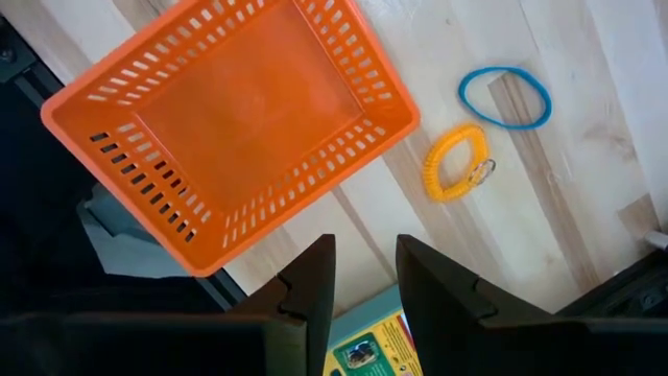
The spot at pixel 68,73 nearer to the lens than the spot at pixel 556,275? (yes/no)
Yes.

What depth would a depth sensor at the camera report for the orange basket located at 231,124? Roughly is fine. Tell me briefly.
It's about 223 mm away.

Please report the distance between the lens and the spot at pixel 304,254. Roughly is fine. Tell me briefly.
Estimated at 89 mm.

